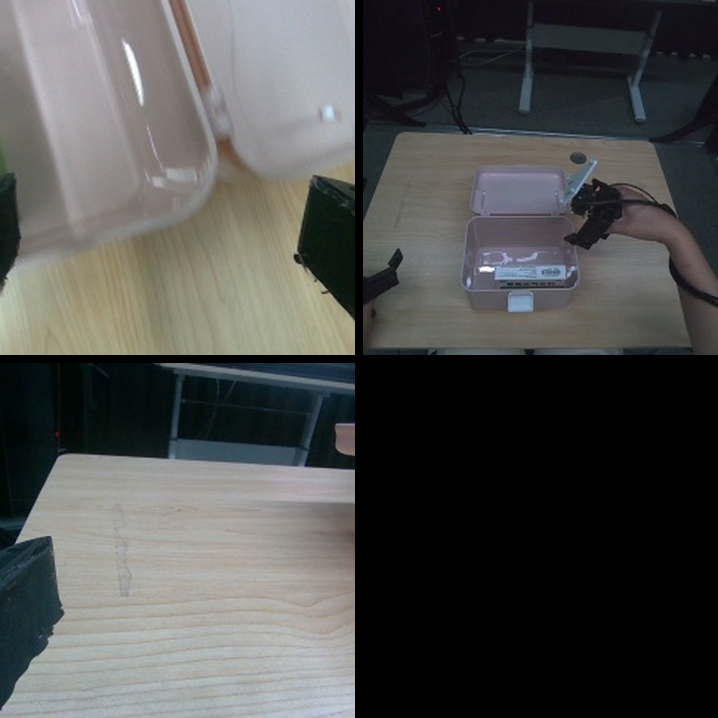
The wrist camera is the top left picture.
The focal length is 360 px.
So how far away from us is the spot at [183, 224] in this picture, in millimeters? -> ~275 millimeters
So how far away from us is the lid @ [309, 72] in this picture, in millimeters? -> ~305 millimeters
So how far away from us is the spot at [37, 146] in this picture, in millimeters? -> ~248 millimeters
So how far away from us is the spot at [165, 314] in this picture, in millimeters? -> ~265 millimeters
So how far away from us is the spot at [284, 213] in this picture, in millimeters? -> ~300 millimeters
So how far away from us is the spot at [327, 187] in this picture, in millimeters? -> ~93 millimeters
